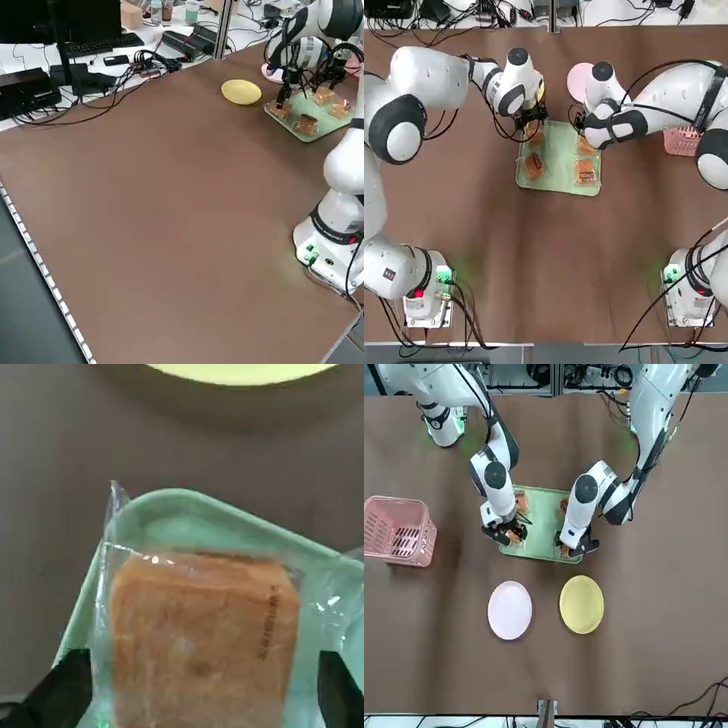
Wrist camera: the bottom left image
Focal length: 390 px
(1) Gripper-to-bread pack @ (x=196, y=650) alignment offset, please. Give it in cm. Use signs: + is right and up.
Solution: -0.3, +0.7
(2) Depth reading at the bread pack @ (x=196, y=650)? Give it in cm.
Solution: 14.5
